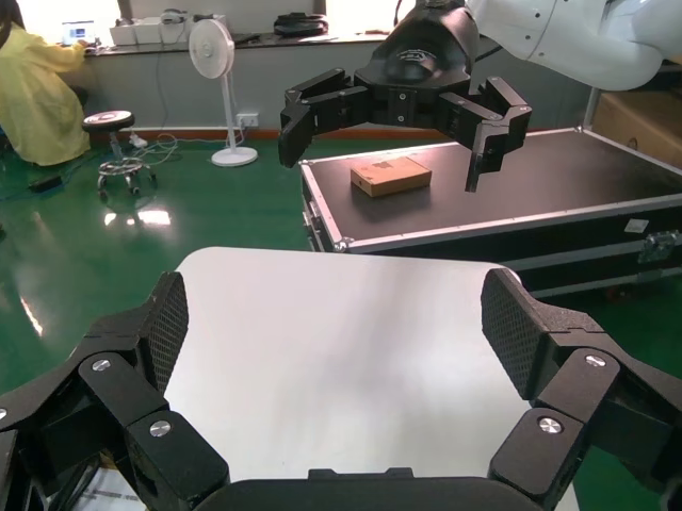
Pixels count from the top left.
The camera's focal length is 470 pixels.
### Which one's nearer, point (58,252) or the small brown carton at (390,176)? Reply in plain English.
In this photo, of point (58,252) and the small brown carton at (390,176), the one closer to the camera is the small brown carton at (390,176).

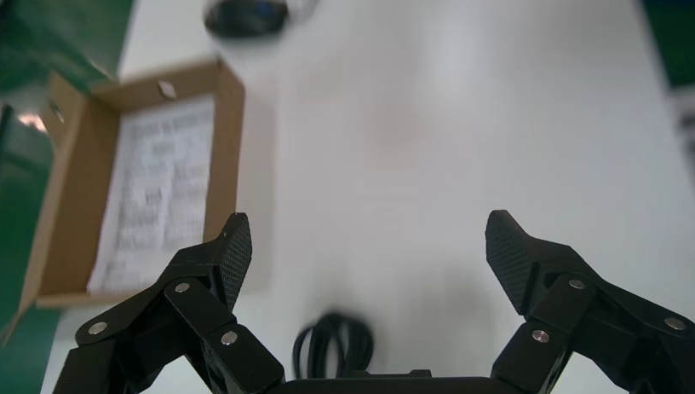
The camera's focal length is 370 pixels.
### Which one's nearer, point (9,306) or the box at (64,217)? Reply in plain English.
In this photo, of point (9,306) and the box at (64,217), the one closer to the camera is the box at (64,217).

